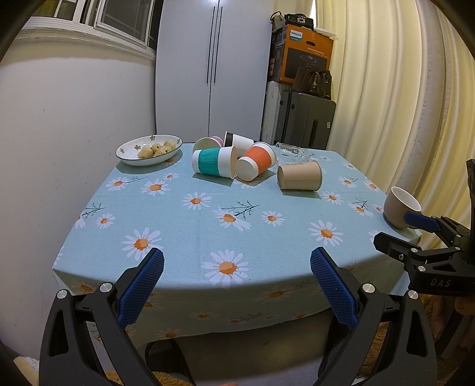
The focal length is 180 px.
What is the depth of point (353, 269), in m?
0.247
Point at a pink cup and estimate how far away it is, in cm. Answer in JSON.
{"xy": [207, 142], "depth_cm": 42.7}
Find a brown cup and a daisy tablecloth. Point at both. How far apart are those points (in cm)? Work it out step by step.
Brown cup: at (299, 175), depth ≈ 36.6 cm
Daisy tablecloth: at (207, 231), depth ≈ 27.9 cm
Offset across the image ≈ 20.1 cm
Depth offset = 36.6 − 27.9 = 8.7 cm
Total distance = √(offset across the image² + depth offset²) = √(20.1² + 8.7²) = 21.9 cm
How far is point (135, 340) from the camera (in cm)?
26.1
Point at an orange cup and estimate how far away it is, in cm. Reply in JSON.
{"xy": [256, 161], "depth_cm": 39.0}
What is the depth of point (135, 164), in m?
0.408
